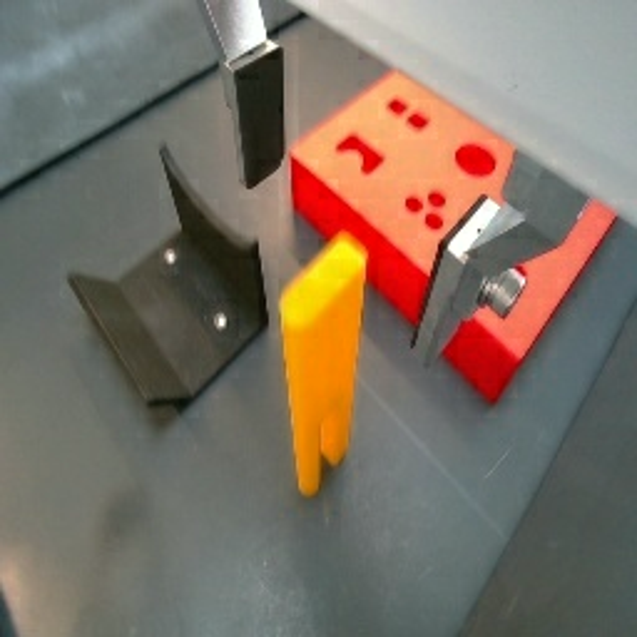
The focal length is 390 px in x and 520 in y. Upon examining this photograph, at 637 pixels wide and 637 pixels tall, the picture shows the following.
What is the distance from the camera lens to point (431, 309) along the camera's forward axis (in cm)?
10.9

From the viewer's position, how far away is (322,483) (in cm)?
26.8

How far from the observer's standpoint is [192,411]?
0.961 ft

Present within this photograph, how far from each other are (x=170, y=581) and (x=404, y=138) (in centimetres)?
32.3

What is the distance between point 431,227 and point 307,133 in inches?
7.56

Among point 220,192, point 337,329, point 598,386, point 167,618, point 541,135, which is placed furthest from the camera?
point 220,192

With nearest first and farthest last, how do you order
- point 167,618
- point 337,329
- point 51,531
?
point 337,329
point 167,618
point 51,531

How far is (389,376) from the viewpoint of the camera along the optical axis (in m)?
0.30

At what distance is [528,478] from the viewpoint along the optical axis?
0.876ft

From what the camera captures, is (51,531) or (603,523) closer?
(603,523)

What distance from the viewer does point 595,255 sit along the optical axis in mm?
356

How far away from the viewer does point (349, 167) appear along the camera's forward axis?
0.34m

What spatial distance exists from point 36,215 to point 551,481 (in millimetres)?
485

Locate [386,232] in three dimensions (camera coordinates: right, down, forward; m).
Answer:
(0.059, -0.051, 0.303)

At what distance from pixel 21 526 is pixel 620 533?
0.36 m

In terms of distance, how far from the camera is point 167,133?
448mm

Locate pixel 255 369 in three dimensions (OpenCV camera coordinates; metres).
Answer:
(-0.044, 0.029, 0.309)

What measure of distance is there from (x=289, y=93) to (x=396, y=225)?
25.1 cm

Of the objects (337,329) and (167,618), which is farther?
(167,618)

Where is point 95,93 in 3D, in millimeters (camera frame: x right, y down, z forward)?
(-246, -195, 440)

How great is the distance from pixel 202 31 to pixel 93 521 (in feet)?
1.47

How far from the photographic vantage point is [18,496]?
26.7 cm

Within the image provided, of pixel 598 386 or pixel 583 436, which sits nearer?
pixel 583 436
